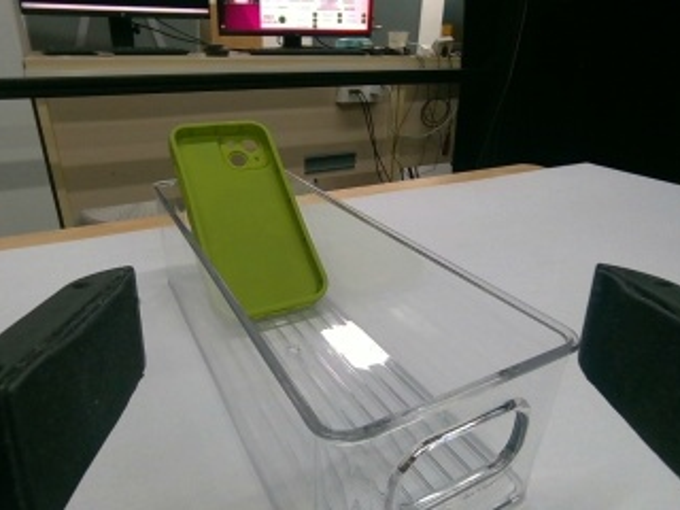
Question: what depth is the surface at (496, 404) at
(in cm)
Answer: 14.5 centimeters

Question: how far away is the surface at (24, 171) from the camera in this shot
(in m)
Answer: 1.201 meters

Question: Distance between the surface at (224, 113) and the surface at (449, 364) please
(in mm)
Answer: 1389 millimeters

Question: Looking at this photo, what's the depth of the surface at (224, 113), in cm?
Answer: 144.5 centimeters

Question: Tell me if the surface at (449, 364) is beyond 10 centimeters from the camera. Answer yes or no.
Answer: Yes

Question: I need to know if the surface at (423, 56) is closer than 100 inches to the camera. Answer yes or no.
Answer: Yes

